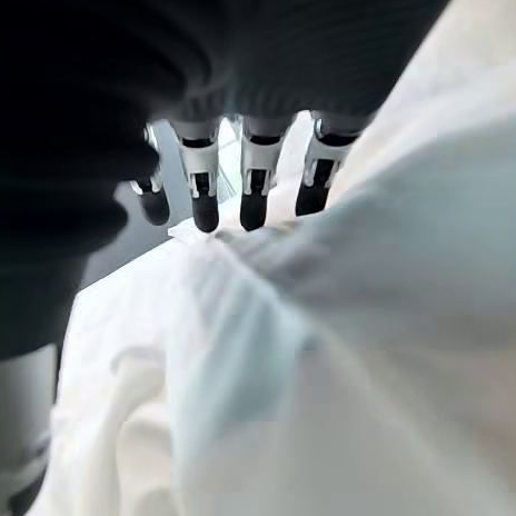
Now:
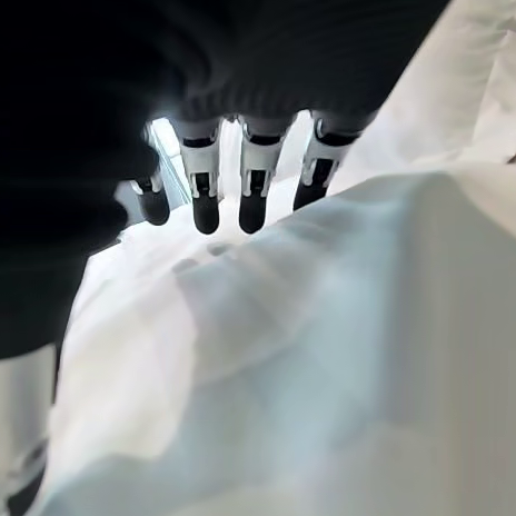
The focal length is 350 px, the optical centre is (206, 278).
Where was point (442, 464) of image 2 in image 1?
out of view
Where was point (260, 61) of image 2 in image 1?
on the gripper
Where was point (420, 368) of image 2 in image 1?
out of view
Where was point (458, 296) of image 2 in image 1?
out of view
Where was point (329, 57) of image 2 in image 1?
on the gripper
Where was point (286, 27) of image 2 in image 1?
on the gripper
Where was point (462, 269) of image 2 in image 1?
out of view
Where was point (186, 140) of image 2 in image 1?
on the gripper
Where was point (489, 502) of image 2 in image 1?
out of view
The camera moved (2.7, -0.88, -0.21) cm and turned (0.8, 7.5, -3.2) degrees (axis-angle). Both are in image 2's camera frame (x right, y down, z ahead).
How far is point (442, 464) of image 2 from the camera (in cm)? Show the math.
Match in image 1: out of view, so can't triangulate
Depth ≈ 9.1 cm
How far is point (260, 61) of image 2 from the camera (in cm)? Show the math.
Match in image 1: it moves with the camera, so can't triangulate
Depth ≈ 6.9 cm
